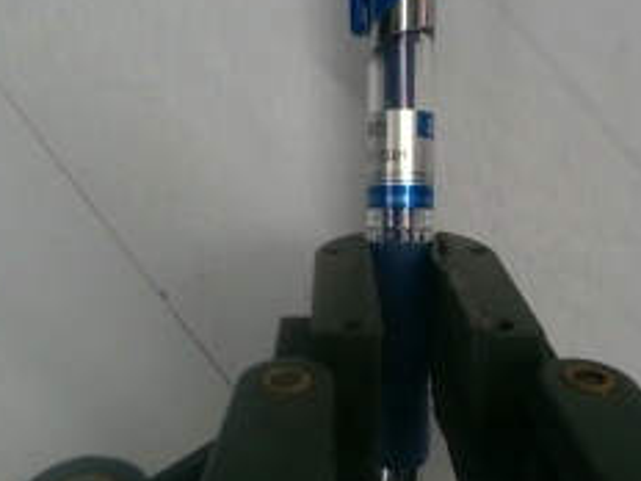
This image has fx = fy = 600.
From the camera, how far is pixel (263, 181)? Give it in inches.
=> About 4.7 inches
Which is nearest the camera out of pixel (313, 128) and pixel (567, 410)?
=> Pixel (567, 410)
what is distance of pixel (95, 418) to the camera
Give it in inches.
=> About 4.8 inches
